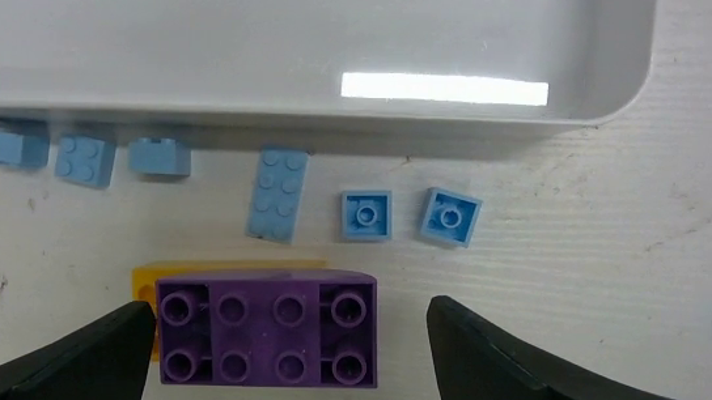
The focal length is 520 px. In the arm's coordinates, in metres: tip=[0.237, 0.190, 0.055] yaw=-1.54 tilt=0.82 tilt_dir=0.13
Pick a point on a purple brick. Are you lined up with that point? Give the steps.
Purple brick: pixel (250, 327)
Going straight down, the gripper lands at: (289, 309)
Gap right in the picture ~ -0.010 m
Gap up in the picture ~ -0.004 m
Picture right, in the arm's axes = (cos(yaw), sin(yaw)) = (cos(-1.54), sin(-1.54)) = (0.031, -1.000)
Picture up, in the arm's axes = (-sin(yaw), cos(yaw)) = (1.000, 0.031)
Move = gap right * picture right + gap up * picture up = -0.010 * (0.031, -1.000) + (-0.004) * (1.000, 0.031) = (-0.004, 0.010) m
Goal = tip + move = (0.237, 0.190) + (-0.004, 0.010) = (0.233, 0.200) m
Distance to move = sqrt((-0.004)**2 + 0.010**2) = 0.011 m
Lined up (within 0.02 m)? 0.011 < 0.02, so yes
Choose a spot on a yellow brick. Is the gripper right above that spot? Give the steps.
Yellow brick: pixel (143, 277)
Going straight down, the gripper lands at: (289, 309)
Gap right in the picture ~ -0.051 m
Gap up in the picture ~ 0.008 m
Picture right, in the arm's axes = (cos(yaw), sin(yaw)) = (cos(-1.54), sin(-1.54)) = (0.031, -1.000)
Picture up, in the arm's axes = (-sin(yaw), cos(yaw)) = (1.000, 0.031)
Move = gap right * picture right + gap up * picture up = -0.051 * (0.031, -1.000) + 0.008 * (1.000, 0.031) = (0.006, 0.051) m
Goal = tip + move = (0.237, 0.190) + (0.006, 0.051) = (0.243, 0.241) m
Distance to move = sqrt(0.006**2 + 0.051**2) = 0.051 m
Lined up (within 0.02 m)? 0.051 >= 0.02, so no
